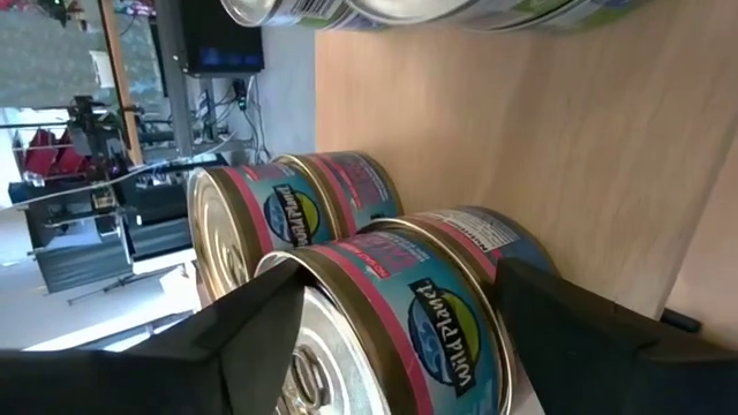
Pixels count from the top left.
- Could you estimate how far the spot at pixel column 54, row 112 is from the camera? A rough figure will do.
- That's 3.5 m.
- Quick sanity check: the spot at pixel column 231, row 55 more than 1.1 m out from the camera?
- Yes
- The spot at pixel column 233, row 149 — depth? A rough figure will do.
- That's 3.1 m.
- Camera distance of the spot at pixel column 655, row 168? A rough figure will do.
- I'd say 0.1 m.
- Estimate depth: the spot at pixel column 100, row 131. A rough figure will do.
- The spot at pixel column 100, row 131 sits about 2.8 m away.
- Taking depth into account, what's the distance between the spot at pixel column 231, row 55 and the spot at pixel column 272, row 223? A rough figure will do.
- roughly 2.6 m
